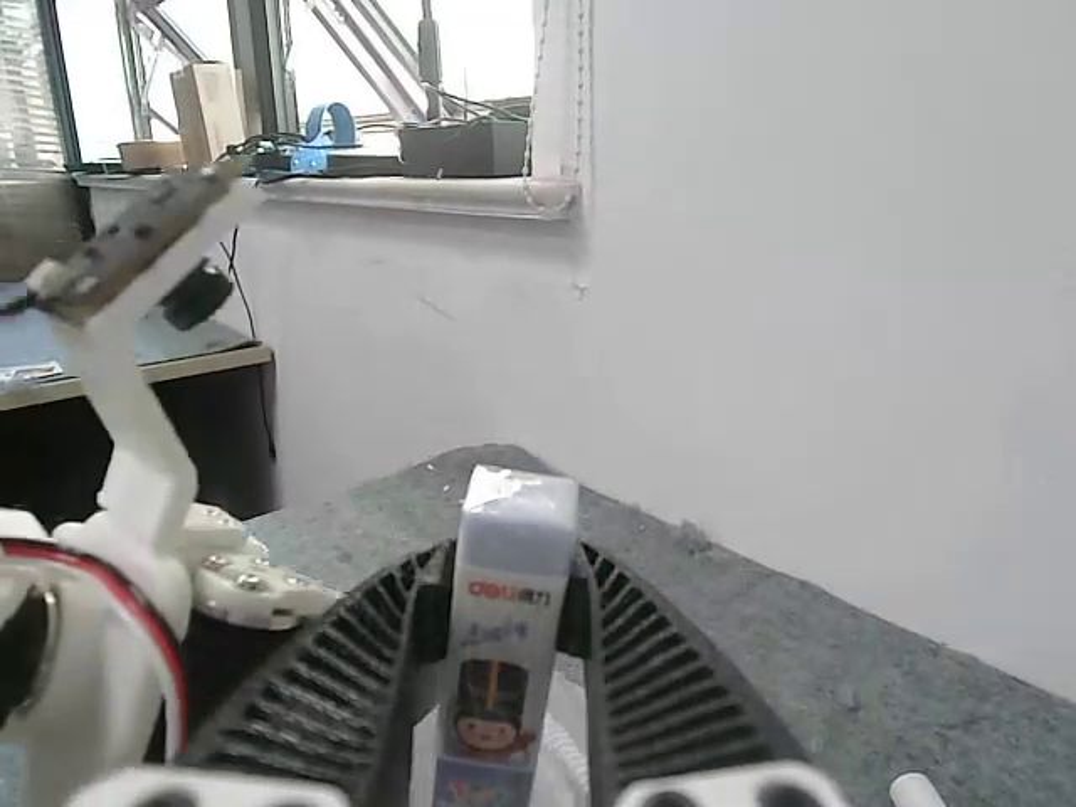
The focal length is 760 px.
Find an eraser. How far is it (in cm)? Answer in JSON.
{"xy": [513, 523], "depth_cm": 11.1}
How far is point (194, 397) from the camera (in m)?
1.484
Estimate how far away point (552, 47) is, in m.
0.684
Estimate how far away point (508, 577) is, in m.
0.113
